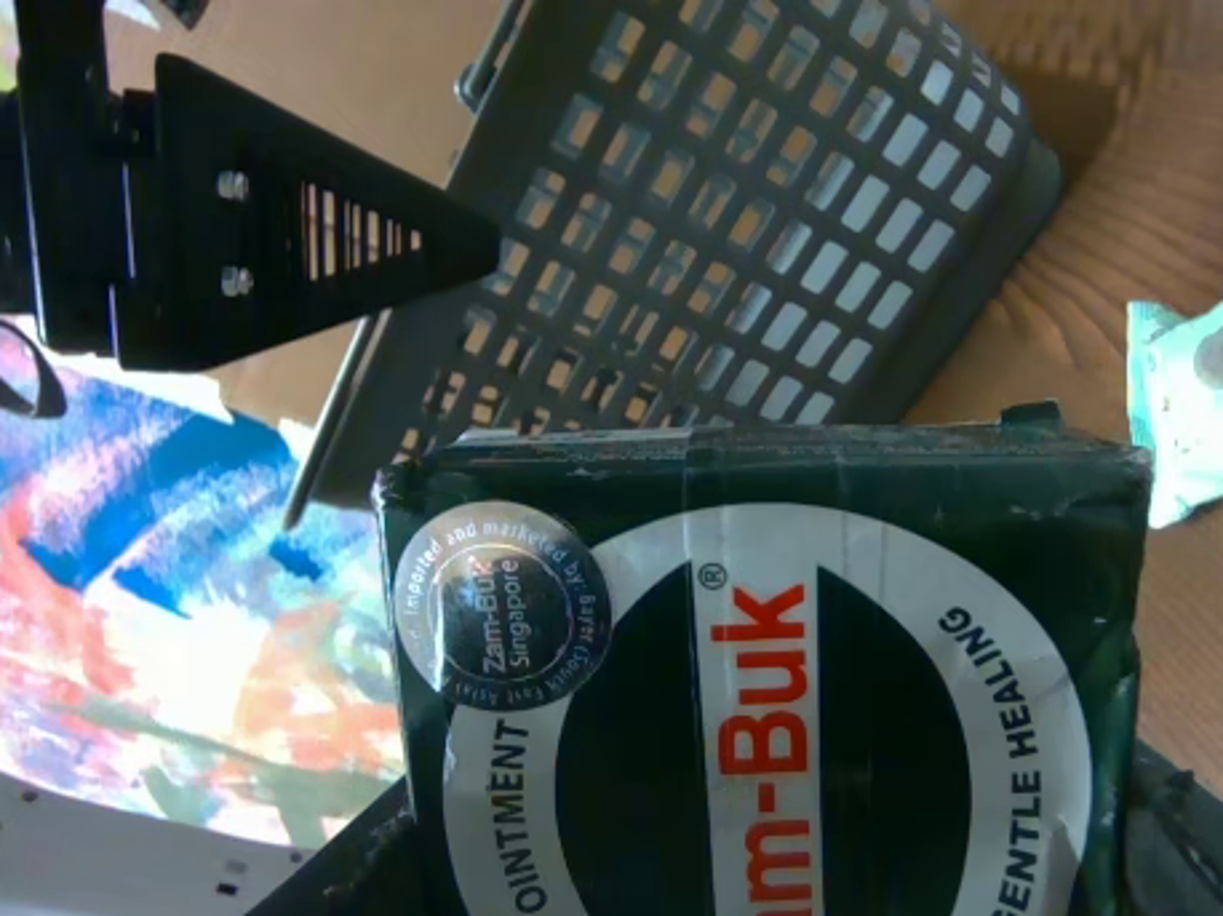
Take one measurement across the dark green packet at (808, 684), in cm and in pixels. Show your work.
Real size ≈ 6.1 cm
Edge pixels: (399, 684), (1136, 684)
Size in the image = 1136 - 399 = 737 px
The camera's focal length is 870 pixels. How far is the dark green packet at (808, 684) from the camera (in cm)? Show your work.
Distance from the camera = focal length · real size / size in the image = 870 · 6.1 / 737 = 7.2 cm
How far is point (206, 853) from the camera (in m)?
0.39
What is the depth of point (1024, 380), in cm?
42.0
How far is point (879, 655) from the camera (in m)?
0.07
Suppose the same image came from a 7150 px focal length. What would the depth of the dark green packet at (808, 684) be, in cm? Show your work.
Distance from the camera = focal length · real size / size in the image = 7150 · 6.1 / 737 = 59.2 cm
